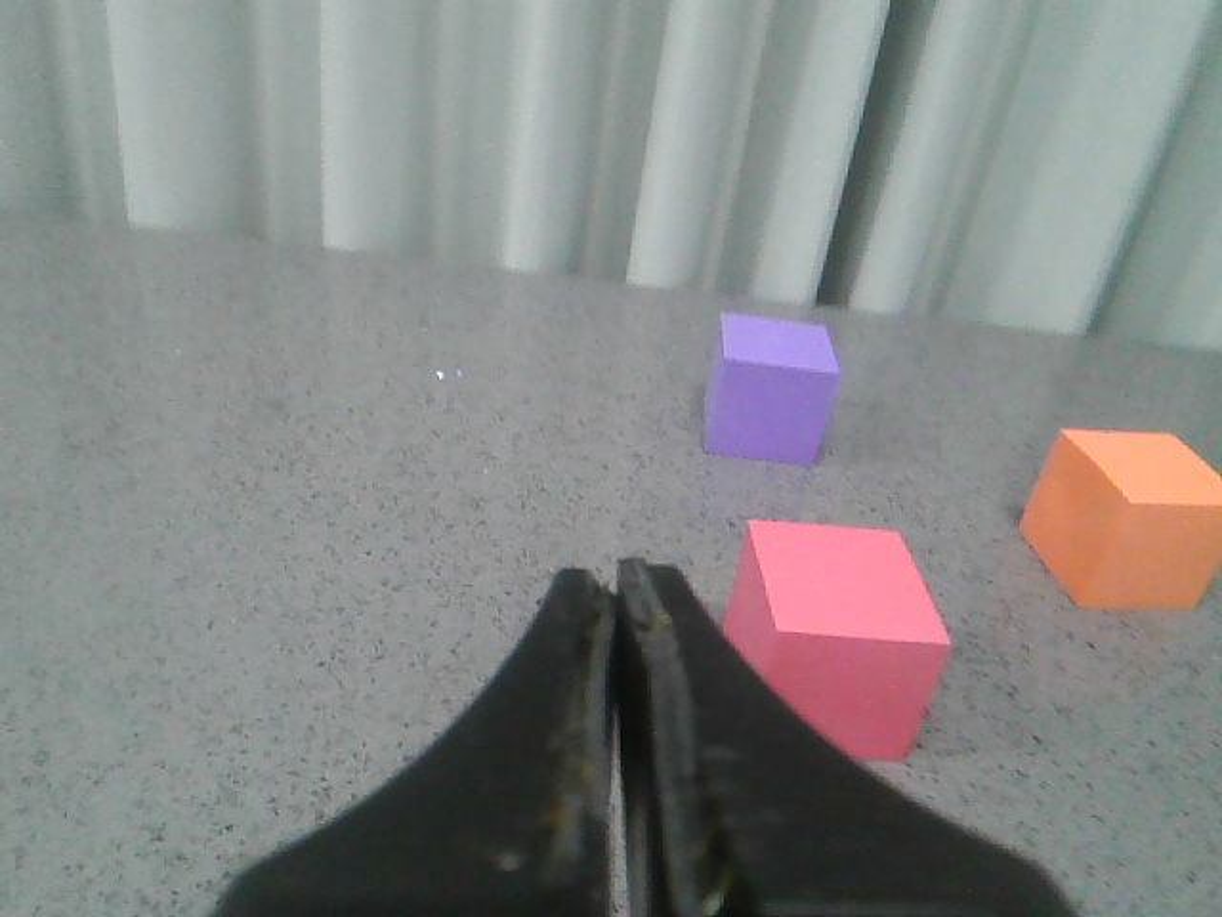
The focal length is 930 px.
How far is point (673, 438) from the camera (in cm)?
52.1
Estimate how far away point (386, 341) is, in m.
0.58
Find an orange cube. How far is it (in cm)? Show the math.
Pixel: (1121, 520)
Edges: (1120, 430), (1120, 608)
Size in pixels = 608 - 430 = 178 px
Actual size ≈ 8.3 cm
Distance = focal length × actual size / size in pixels = 930 × 8.3 / 178 = 43.4 cm
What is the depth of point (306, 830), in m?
0.29
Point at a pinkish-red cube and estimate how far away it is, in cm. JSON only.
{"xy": [833, 616], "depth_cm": 31.7}
